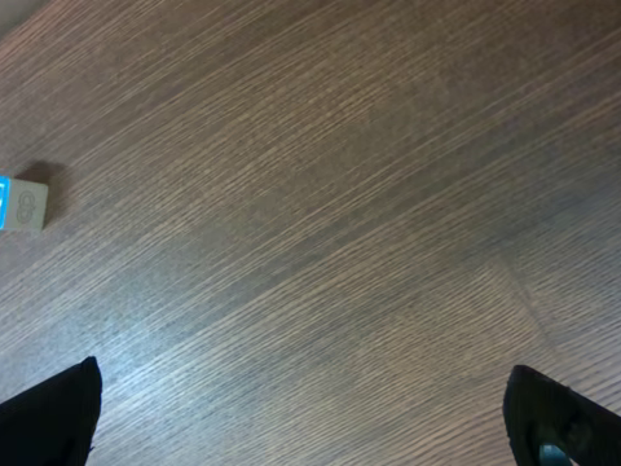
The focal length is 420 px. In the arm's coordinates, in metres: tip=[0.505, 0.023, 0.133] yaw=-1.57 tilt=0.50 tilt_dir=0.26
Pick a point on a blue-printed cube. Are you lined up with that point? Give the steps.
Blue-printed cube: at (3, 201)
Where the gripper would land: (338, 308)
Gap right in the image: about -0.191 m
Gap up in the image: about 0.058 m
Image right, in the arm's axes = (cos(yaw), sin(yaw)) = (cos(-1.57), sin(-1.57)) = (0.001, -1.000)
Image up, in the arm's axes = (-sin(yaw), cos(yaw)) = (1.000, 0.001)
Move = gap right * image right + gap up * image up = -0.191 * (0.001, -1.000) + 0.058 * (1.000, 0.001) = (0.058, 0.191) m
Target = tip + move = (0.505, 0.023) + (0.058, 0.191) = (0.563, 0.214) m
Distance to move = sqrt(0.058^2 + 0.191^2) = 0.200 m
Lined up (within 0.02 m)? 0.200 >= 0.02, so no
